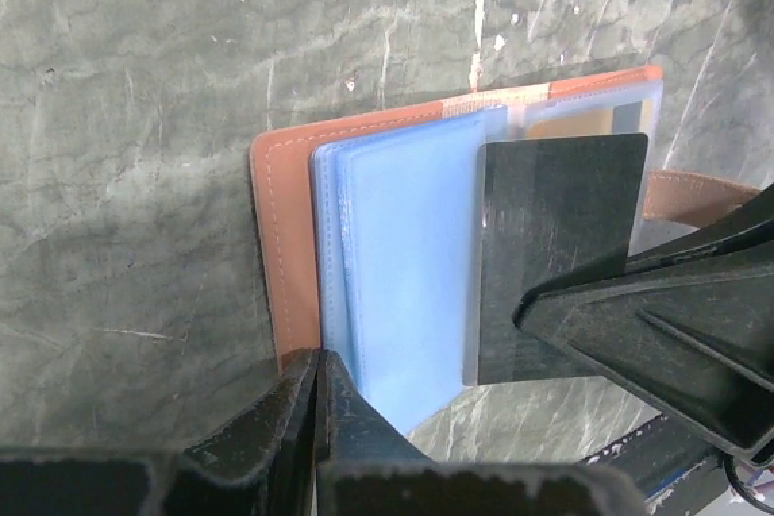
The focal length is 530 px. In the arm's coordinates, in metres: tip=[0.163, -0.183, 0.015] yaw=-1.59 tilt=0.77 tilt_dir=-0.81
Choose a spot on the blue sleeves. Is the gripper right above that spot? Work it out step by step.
Blue sleeves: pixel (397, 253)
Spot straight below the gripper: (325, 349)
Error right in the picture ≈ 0.015 m
Error up in the picture ≈ 0.030 m
Picture right, in the arm's axes = (cos(yaw), sin(yaw)) = (cos(-1.59), sin(-1.59)) = (-0.019, -1.000)
Picture up, in the arm's axes = (-sin(yaw), cos(yaw)) = (1.000, -0.019)
Move = error right × picture right + error up × picture up = 0.015 × (-0.019, -1.000) + 0.030 × (1.000, -0.019) = (0.030, -0.016) m
New position = tip + move = (0.163, -0.183) + (0.030, -0.016) = (0.193, -0.199) m
Length of the move = √(0.030² + (-0.016)²) = 0.034 m
Lined up (within 0.02 m)? 0.034 ≥ 0.02, so no
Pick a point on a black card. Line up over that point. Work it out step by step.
Black card: pixel (558, 239)
Spot straight below the gripper: (325, 349)
Error right in the picture ≈ 0.071 m
Error up in the picture ≈ 0.028 m
Picture right, in the arm's axes = (cos(yaw), sin(yaw)) = (cos(-1.59), sin(-1.59)) = (-0.019, -1.000)
Picture up, in the arm's axes = (-sin(yaw), cos(yaw)) = (1.000, -0.019)
Move = error right × picture right + error up × picture up = 0.071 × (-0.019, -1.000) + 0.028 × (1.000, -0.019) = (0.027, -0.072) m
New position = tip + move = (0.163, -0.183) + (0.027, -0.072) = (0.190, -0.255) m
Length of the move = √(0.027² + (-0.072)²) = 0.077 m
Lined up already (within 0.02 m)? 0.077 ≥ 0.02, so no
